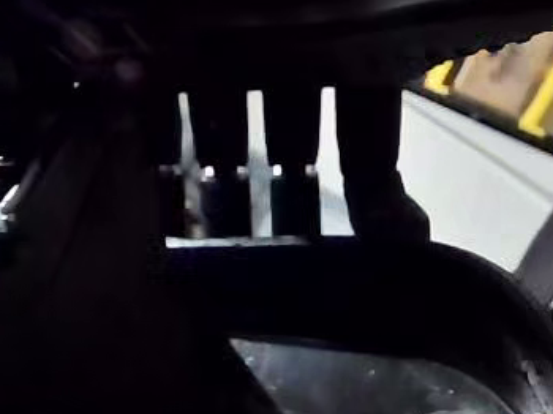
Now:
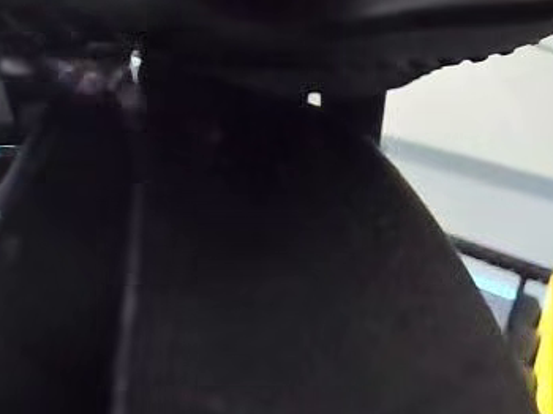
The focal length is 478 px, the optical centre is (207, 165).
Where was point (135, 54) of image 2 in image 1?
moved
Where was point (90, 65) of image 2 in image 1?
moved
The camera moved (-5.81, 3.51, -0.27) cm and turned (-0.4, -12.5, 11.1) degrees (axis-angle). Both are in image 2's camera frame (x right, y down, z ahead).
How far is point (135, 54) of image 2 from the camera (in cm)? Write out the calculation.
In image 1: it moved, so can't triangulate
Depth ≈ 6.2 cm
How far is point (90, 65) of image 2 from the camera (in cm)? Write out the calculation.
In image 1: it moved, so can't triangulate
Depth ≈ 6.1 cm
